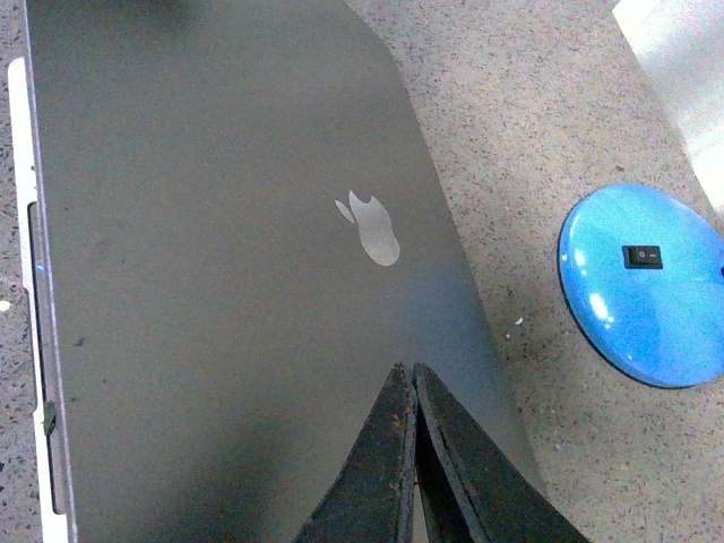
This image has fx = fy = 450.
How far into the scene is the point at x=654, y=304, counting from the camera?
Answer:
27.3 centimeters from the camera.
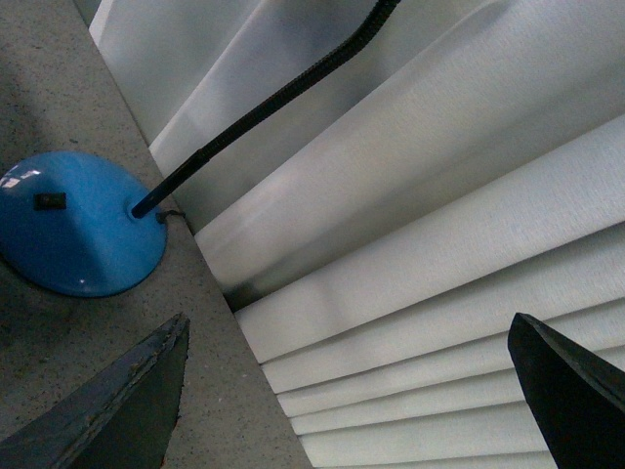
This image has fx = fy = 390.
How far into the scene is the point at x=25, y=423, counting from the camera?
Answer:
26.3 centimeters from the camera.
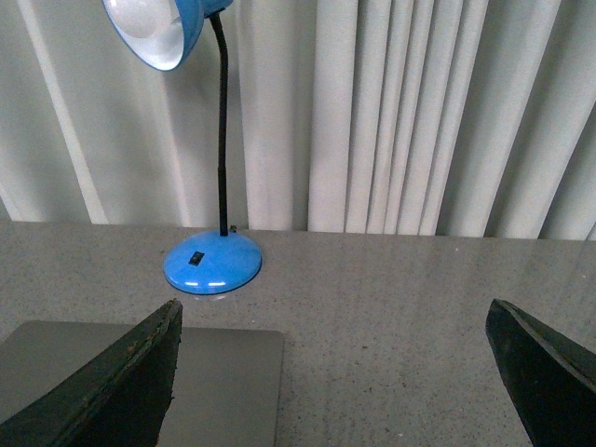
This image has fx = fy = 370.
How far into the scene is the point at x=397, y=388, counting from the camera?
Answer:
37.2 centimeters from the camera.
